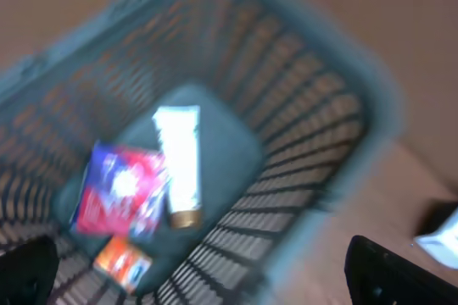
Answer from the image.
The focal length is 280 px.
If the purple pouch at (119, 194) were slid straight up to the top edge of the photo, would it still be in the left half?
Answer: Yes
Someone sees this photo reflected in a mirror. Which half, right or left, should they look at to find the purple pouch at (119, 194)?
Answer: Right
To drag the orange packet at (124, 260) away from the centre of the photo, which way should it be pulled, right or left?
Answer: Left
